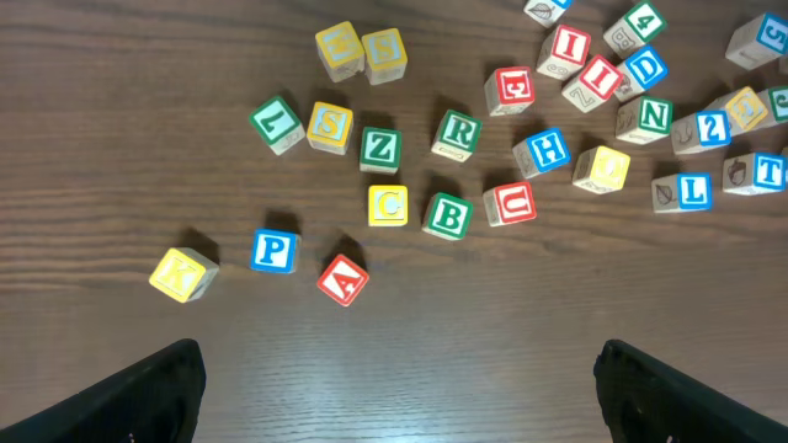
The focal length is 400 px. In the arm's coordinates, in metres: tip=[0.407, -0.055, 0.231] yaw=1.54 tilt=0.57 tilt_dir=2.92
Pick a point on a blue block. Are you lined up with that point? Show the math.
Blue block: pixel (275, 247)
Spot straight below the gripper: (361, 290)
Offset right in the image ≈ -0.066 m
Offset up in the image ≈ 0.033 m
Image right, in the arm's axes = (cos(yaw), sin(yaw)) = (cos(1.54), sin(1.54)) = (0.031, 1.000)
Image up, in the arm's axes = (-sin(yaw), cos(yaw)) = (-1.000, 0.031)
Move = offset right × image right + offset up × image up = -0.066 × (0.031, 1.000) + 0.033 × (-1.000, 0.031) = (-0.035, -0.065) m
Goal = tip + move = (0.407, -0.055) + (-0.035, -0.065) = (0.372, -0.120) m
Distance to move = √((-0.035)² + (-0.065)²) = 0.074 m
Lined up (within 0.02 m)? 0.074 ≥ 0.02, so no
